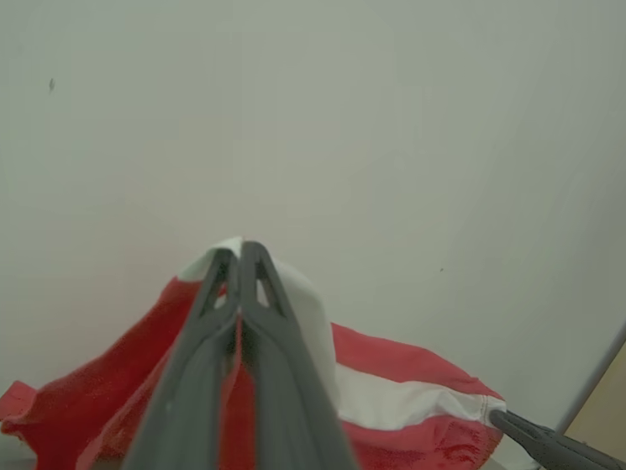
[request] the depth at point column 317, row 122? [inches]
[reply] 17 inches
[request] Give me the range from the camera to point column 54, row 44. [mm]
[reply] 289 millimeters
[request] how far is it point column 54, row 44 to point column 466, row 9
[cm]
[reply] 43 centimeters
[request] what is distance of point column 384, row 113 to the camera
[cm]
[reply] 48 centimeters
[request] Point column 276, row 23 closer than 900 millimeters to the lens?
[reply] yes
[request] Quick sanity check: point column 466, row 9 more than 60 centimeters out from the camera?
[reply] no
